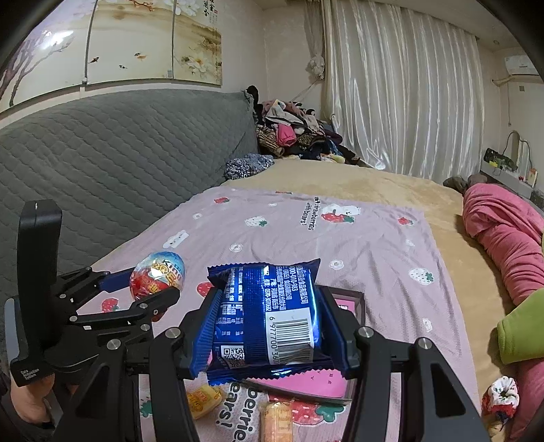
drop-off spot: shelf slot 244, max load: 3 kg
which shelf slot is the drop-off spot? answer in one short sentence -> the drop-off spot is shelf slot 244.
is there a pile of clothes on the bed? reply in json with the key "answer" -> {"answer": "yes"}
the depth at point 381,96? -> 181 cm
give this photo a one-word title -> bedroom
Point 224,150 is how far from the blue snack packet located at 269,316? -> 129 cm
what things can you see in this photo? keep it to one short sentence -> there's a bed with a patterned sheet, a shiny blue packet, a pink and black box, a pile of clothes, curtains and black gripper arms.
